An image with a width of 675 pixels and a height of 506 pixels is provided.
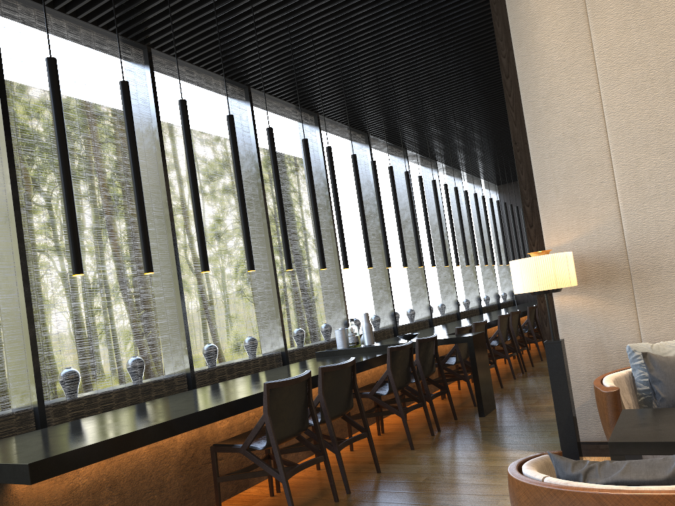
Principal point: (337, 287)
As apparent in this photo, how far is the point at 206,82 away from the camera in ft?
20.9

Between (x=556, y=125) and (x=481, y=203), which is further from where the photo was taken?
(x=481, y=203)

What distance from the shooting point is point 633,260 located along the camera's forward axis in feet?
11.9

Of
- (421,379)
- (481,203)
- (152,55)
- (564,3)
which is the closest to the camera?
(564,3)

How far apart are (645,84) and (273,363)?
4.56 meters

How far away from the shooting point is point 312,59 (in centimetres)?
641

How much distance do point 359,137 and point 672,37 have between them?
6156 mm

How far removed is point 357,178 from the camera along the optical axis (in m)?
6.37

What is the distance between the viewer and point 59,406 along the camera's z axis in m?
4.40

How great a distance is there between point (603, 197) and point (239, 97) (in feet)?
14.9

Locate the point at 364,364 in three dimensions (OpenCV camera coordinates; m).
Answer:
(0.24, 0.68, 5.17)

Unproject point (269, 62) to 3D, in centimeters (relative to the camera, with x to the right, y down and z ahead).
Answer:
(-74, -244, 632)

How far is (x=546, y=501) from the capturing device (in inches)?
64.8

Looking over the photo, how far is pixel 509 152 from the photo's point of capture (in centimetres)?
1224

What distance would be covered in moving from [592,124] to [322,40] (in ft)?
10.6

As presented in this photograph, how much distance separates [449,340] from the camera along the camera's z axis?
5560mm

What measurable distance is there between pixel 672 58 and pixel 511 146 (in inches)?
335

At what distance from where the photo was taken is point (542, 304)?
12.8 ft

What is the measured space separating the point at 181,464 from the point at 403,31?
15.6ft

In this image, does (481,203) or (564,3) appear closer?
(564,3)

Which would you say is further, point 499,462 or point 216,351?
point 216,351

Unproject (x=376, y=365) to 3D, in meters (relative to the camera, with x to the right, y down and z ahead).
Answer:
(0.36, 0.72, 5.36)

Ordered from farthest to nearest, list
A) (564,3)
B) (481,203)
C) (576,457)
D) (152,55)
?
(481,203)
(152,55)
(564,3)
(576,457)
